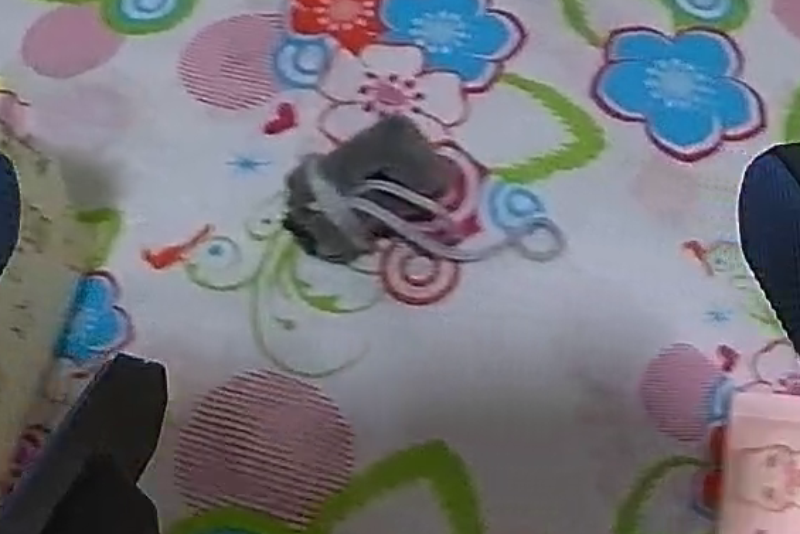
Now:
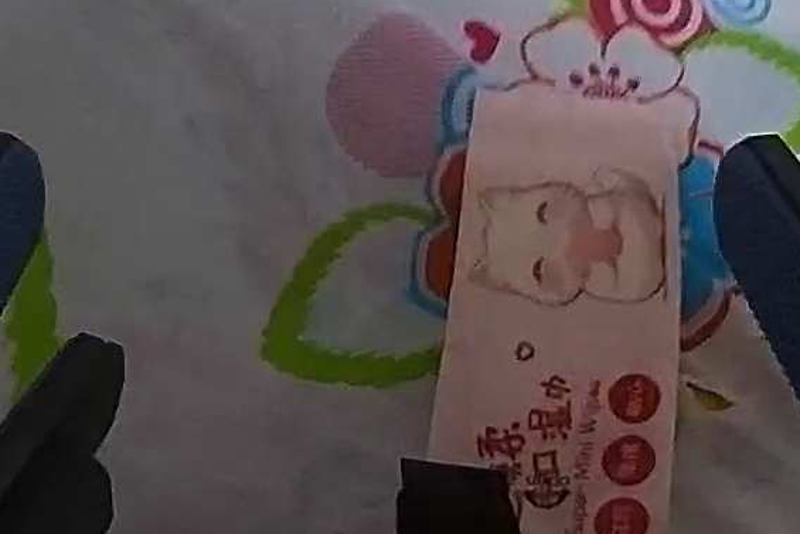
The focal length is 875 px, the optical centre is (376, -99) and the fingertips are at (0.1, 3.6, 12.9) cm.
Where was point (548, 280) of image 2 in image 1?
[772, 498]
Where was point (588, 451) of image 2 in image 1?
out of view
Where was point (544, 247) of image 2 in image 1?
[770, 480]
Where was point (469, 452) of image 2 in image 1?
out of view
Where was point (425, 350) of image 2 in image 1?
out of view
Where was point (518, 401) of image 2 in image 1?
out of view
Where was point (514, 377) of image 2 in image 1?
out of view
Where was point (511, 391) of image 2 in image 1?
out of view
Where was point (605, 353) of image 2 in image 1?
out of view
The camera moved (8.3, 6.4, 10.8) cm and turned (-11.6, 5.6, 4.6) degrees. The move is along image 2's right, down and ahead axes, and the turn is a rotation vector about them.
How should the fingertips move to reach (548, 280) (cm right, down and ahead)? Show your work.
Same point in image 1: (772, 498)
Lens distortion: too large to triangulate
Depth by eye ≈ 13.6 cm
Right of the camera ≈ 2.9 cm
Down from the camera ≈ 6.4 cm
Offset = (right, down, depth) - fingertips = (2.9, 6.4, 13.6) - (0.1, 3.6, 12.9) = (2.8, 2.8, 0.7) cm
Between the fingers? no
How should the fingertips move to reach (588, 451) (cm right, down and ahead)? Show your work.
Same point in image 1: out of view, so can't triangulate
Depth by eye ≈ 11.6 cm
Right of the camera ≈ 3.4 cm
Down from the camera ≈ 8.7 cm
Offset = (right, down, depth) - fingertips = (3.4, 8.7, 11.6) - (0.1, 3.6, 12.9) = (3.3, 5.1, -1.3) cm
Between the fingers? no
